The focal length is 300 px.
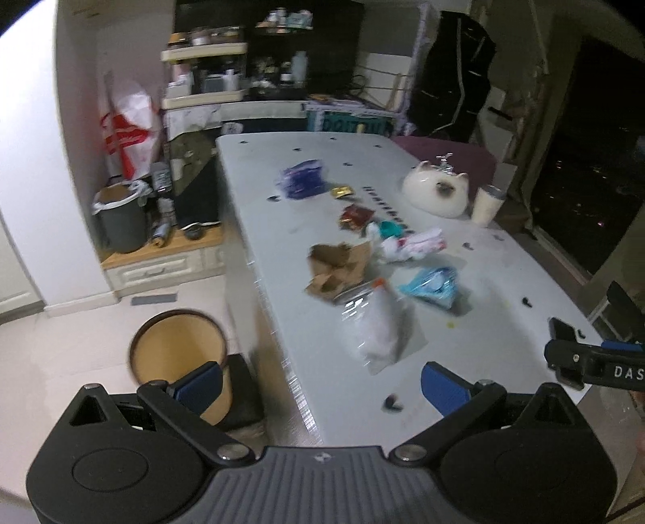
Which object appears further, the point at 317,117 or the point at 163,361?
the point at 317,117

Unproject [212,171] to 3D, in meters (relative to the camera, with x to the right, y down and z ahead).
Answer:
(-0.468, -0.525, 1.157)

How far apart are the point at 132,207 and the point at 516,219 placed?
2.767 m

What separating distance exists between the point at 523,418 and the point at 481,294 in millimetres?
524

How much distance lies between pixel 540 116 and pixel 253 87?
2.469m

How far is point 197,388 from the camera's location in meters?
0.111

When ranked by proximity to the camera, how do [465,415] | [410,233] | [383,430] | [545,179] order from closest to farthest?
[465,415]
[383,430]
[410,233]
[545,179]

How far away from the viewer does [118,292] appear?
49.61 inches

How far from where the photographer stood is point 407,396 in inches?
14.19

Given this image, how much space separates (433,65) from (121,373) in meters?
1.892

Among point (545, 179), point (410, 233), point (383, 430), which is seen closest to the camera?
point (383, 430)

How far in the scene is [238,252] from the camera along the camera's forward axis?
638 millimetres

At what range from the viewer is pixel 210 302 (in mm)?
1364

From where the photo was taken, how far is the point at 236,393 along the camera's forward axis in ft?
2.676

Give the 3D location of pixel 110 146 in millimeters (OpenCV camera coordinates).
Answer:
(-1083, -758, 1123)

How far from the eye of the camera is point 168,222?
1270 millimetres

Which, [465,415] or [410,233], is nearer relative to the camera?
[465,415]

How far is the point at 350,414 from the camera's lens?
1.103ft

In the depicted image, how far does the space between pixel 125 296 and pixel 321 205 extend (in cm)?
120.5

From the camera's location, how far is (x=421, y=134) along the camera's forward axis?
125.7cm

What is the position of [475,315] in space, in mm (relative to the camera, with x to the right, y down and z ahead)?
(271, 37, 483)

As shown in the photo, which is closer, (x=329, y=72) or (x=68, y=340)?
(x=68, y=340)

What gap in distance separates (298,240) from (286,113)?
848mm
